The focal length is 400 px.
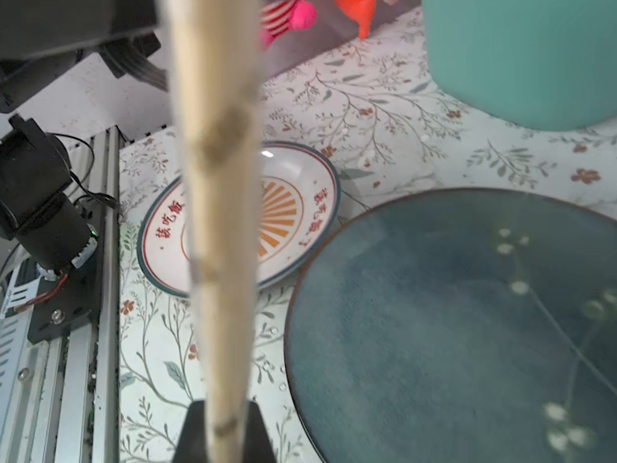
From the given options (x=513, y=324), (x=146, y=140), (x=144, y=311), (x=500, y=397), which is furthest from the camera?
(x=146, y=140)

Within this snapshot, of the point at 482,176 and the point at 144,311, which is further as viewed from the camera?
the point at 482,176

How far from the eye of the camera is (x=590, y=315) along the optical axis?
259 millimetres

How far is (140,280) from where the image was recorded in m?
0.36

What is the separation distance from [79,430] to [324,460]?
0.18 metres

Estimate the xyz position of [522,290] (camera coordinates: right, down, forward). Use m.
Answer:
(0.124, 0.032, 0.277)

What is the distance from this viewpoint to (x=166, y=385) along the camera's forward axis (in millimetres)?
281

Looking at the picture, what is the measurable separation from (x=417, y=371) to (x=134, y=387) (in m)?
0.20

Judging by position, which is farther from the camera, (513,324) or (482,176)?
(482,176)

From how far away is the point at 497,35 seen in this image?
356 mm

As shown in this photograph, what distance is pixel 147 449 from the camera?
253 mm

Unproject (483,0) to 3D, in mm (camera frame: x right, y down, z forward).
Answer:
(136, -176, 346)

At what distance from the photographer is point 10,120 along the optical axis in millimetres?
298

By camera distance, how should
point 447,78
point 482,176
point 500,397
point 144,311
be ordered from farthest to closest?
point 447,78
point 482,176
point 144,311
point 500,397

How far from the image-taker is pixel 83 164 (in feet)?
1.84

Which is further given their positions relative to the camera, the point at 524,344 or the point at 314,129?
the point at 314,129

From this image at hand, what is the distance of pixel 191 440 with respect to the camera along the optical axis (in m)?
0.08

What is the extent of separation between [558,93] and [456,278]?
7.07 inches

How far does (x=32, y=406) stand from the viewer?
282 mm

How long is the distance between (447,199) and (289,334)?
15.0 centimetres

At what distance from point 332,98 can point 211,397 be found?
0.49 meters

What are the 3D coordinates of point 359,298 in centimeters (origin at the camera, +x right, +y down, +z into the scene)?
(3.1, 4.2, 28.9)

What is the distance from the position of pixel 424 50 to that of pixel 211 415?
565mm
